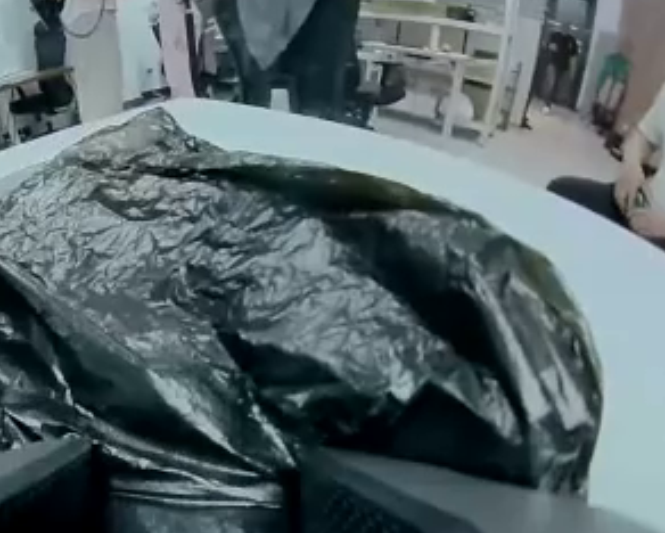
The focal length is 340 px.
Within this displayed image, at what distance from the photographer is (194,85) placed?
5.722 feet

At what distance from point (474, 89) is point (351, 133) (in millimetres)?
3155

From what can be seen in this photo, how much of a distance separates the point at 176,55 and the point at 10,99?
1.842m

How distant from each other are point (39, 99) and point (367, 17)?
3.133 metres

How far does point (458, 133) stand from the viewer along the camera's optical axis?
3.283 meters

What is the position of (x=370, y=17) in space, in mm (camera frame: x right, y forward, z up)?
(511, 3033, 2339)

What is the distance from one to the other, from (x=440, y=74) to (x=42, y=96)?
3583 millimetres

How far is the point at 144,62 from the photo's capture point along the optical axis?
3533 millimetres

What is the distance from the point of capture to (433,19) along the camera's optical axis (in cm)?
273.0

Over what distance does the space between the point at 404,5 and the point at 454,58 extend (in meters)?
0.749

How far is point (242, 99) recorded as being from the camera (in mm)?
1236

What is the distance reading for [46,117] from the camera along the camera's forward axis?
2218 millimetres

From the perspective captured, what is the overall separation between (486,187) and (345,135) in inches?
6.76

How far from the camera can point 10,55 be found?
69.43 inches

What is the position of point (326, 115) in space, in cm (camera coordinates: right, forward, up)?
(0.2, 124.5, 55.3)

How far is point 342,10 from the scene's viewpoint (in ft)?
3.235

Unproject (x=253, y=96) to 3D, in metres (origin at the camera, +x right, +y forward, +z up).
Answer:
(-0.255, 1.186, 0.633)

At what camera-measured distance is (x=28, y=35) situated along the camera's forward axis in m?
2.005
